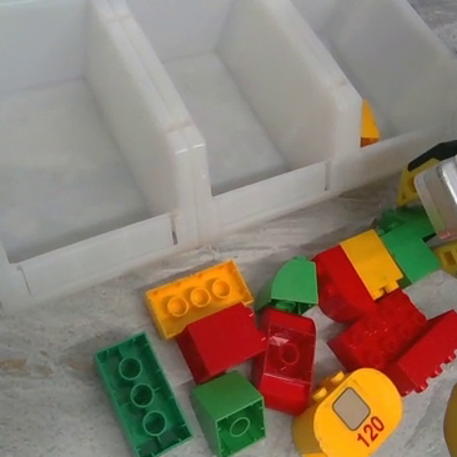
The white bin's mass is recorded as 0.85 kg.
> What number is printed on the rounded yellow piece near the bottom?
The number printed on it is 120.
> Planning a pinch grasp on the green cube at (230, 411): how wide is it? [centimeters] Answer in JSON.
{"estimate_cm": 3.7}
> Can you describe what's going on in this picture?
Colourful plastic toy bricks are scattered on a pale, streaked surface in front of a white three-compartment bin. The bricks are mostly red, green and yellow, and the bin is mostly empty. Part of a silver and black object shows at the right edge.
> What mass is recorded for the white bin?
0.85 kg
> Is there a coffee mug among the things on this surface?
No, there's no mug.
